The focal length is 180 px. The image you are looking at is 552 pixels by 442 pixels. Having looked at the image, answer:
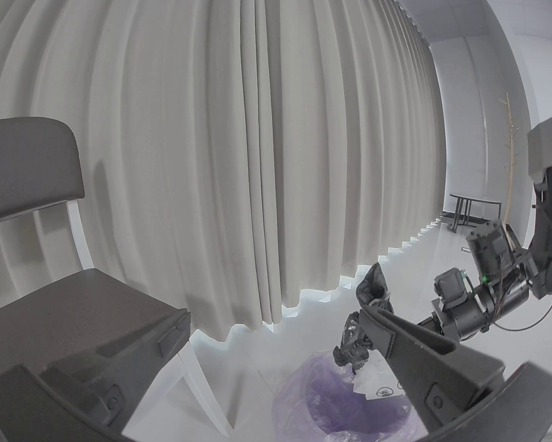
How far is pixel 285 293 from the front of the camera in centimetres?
78.0

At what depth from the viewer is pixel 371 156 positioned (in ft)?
3.138

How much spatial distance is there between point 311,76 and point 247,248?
75.2 cm

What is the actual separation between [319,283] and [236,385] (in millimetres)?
606

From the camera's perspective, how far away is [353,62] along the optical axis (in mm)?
721

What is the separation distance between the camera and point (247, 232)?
1.879 feet

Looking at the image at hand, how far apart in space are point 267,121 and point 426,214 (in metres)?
1.973

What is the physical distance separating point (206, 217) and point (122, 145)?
302 millimetres

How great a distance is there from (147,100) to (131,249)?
0.417 metres

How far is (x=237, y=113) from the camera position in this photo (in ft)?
1.582

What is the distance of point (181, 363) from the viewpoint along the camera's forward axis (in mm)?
196

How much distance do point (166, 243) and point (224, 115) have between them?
0.432 m

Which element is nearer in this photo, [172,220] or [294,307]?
[172,220]

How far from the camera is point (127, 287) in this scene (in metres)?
0.254

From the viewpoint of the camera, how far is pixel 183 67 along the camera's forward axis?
385mm

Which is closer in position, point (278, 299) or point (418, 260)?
point (278, 299)

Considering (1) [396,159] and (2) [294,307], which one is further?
(1) [396,159]

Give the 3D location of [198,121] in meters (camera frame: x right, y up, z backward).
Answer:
(-0.220, 0.285, -0.462)

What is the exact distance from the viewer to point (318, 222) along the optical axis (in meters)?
0.829

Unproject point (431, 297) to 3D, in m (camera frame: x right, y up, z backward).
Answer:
(0.827, -0.406, -0.757)

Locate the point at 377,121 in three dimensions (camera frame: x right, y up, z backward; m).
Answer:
(0.583, 0.565, -0.895)

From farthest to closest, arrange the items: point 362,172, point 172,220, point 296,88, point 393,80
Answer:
point 393,80 > point 362,172 > point 296,88 > point 172,220

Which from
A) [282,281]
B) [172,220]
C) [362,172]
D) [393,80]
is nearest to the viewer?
[172,220]
